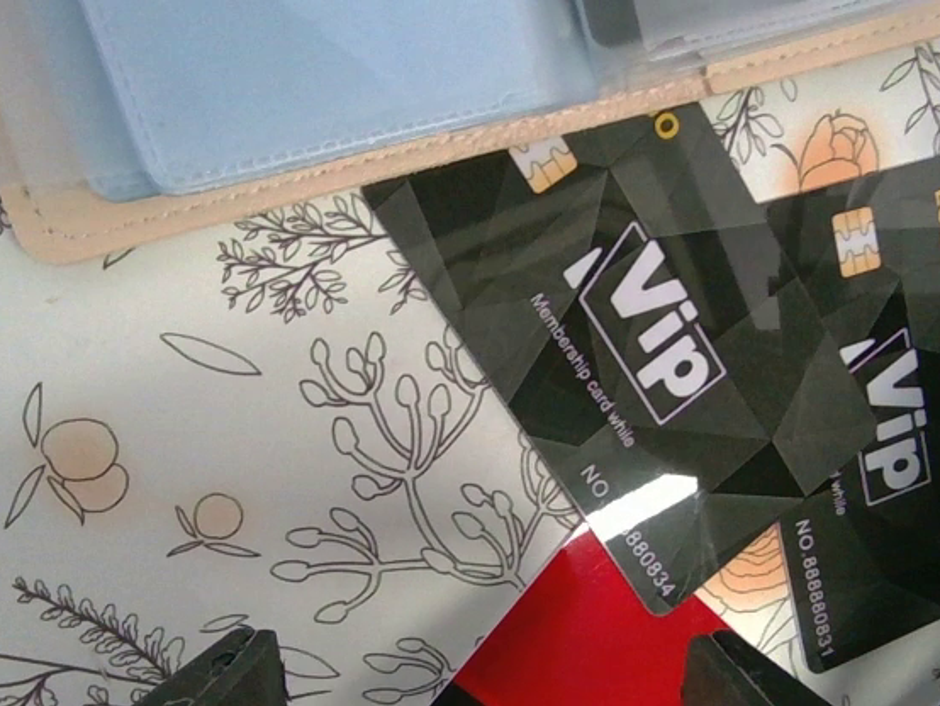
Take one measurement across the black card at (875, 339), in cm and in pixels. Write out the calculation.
Actual size ~ 8.5 cm
Opposite edges: (853, 181), (916, 628)
Size in pixels = sqrt((916 - 853)**2 + (628 - 181)**2) = 451 px
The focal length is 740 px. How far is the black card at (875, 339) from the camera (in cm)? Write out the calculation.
Distance = focal length * actual size / size in pixels = 740 * 8.5 / 451 = 13.9 cm
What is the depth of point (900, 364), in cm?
13.3
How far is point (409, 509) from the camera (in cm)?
11.2
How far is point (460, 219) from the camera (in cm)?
11.0
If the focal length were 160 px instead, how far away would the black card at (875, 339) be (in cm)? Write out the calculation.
Distance = focal length * actual size / size in pixels = 160 * 8.5 / 451 = 3.0 cm
